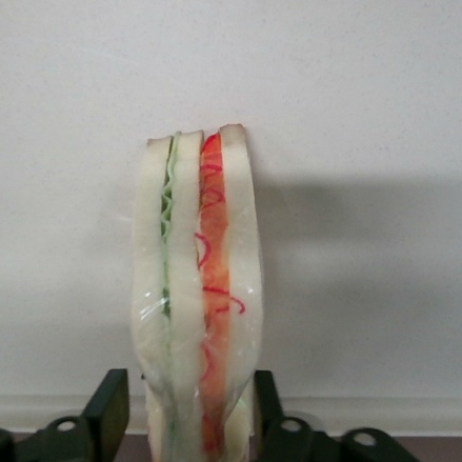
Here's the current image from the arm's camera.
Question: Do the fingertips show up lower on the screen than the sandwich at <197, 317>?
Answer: yes

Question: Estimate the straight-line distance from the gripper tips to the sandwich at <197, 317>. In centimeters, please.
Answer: around 4 cm

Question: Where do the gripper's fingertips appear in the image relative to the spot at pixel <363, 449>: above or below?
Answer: above

